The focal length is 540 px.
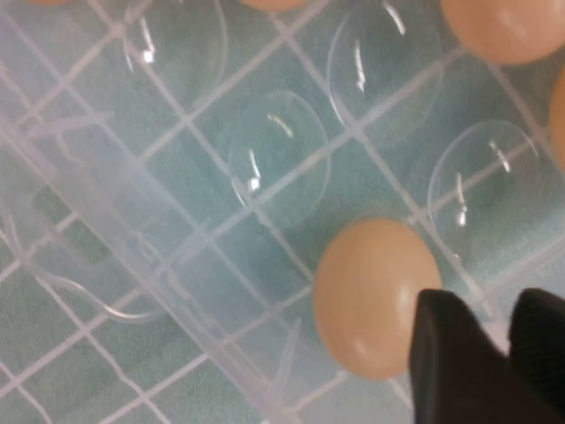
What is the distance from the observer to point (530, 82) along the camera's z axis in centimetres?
17.5

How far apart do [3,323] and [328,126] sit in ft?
0.553

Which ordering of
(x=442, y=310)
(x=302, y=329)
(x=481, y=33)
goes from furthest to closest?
(x=302, y=329)
(x=481, y=33)
(x=442, y=310)

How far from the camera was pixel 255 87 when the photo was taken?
190 mm

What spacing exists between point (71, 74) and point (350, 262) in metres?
0.131

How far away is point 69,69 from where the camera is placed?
0.211 metres

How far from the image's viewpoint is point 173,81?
0.195 meters

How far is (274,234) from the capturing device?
20.4 cm

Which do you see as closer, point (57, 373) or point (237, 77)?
point (237, 77)

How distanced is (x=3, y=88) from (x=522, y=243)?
21.5cm

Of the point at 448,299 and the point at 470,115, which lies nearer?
the point at 448,299

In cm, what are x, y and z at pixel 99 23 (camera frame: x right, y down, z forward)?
(-6.7, -7.0, 19.6)

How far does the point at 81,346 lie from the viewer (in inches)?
9.22

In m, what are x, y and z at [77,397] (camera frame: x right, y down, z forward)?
(-0.091, 0.080, 0.239)

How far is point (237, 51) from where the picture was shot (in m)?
0.188

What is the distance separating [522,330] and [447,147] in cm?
8.7

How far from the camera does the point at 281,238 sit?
0.204 m

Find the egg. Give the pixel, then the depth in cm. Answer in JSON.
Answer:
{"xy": [375, 297], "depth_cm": 16.7}
